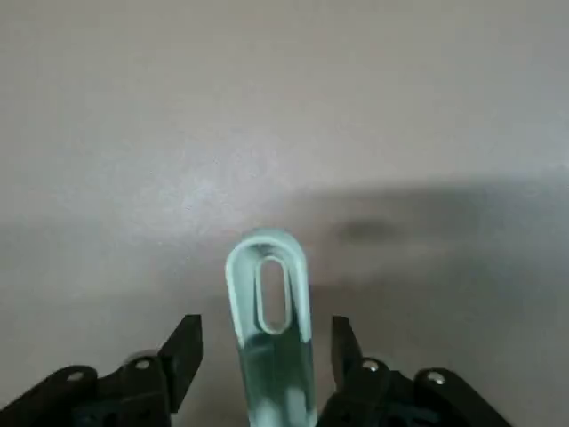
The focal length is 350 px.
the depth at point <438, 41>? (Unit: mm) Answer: Somewhere near 211 mm.
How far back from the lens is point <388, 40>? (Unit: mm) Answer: 214 mm from the camera.
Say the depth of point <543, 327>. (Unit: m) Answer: Roughly 0.209 m.
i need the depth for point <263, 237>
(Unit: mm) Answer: It's 126 mm away.
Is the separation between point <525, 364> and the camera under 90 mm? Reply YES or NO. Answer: NO.
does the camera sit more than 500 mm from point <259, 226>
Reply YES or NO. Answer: NO.
